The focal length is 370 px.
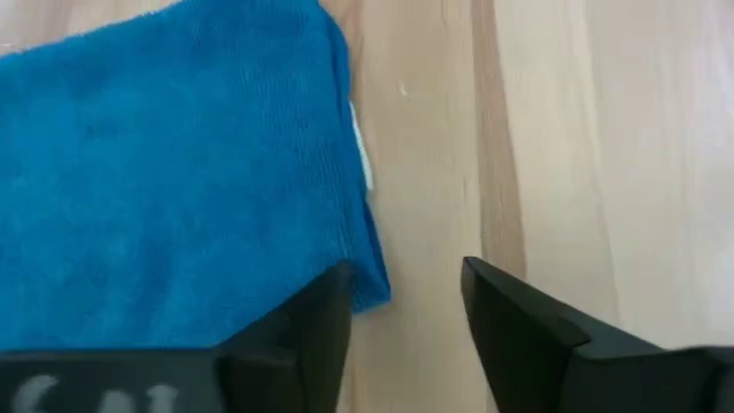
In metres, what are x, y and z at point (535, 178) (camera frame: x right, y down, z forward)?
(0.060, -0.012, 0.135)

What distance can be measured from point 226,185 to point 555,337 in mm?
124

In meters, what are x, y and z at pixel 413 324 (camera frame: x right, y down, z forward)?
(0.015, 0.039, 0.128)

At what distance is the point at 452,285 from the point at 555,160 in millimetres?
60

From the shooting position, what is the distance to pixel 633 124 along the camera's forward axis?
0.446ft

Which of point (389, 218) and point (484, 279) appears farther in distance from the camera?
point (389, 218)

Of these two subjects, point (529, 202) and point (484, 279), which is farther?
point (529, 202)

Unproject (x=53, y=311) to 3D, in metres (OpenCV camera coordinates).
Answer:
(-0.119, 0.038, 0.138)

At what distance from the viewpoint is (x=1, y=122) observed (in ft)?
0.515

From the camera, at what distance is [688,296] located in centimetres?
12.2

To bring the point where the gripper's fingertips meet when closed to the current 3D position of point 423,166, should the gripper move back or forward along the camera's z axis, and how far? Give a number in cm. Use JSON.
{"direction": "forward", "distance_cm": 3.0}

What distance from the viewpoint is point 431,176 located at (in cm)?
13.8

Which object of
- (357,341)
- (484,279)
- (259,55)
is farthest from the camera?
(259,55)

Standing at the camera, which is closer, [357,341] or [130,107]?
[357,341]

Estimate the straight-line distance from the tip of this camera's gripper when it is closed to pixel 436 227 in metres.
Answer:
0.031

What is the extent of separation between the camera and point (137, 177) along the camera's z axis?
14.7 cm

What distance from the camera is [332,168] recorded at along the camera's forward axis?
0.141m

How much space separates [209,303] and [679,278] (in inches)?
6.44

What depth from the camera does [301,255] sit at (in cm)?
13.5

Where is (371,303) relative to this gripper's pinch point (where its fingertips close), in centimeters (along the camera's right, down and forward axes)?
(-1.0, 1.3, 1.9)

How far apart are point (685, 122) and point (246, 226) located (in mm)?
167

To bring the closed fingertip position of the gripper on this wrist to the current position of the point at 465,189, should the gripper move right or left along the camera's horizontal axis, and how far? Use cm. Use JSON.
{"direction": "right", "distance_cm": 2.5}

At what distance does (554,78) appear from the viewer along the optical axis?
0.142 meters

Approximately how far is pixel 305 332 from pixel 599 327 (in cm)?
5.1

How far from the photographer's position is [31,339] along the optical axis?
0.447ft

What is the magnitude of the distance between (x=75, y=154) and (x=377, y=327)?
5.60 inches

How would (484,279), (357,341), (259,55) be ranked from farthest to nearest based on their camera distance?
(259,55), (357,341), (484,279)
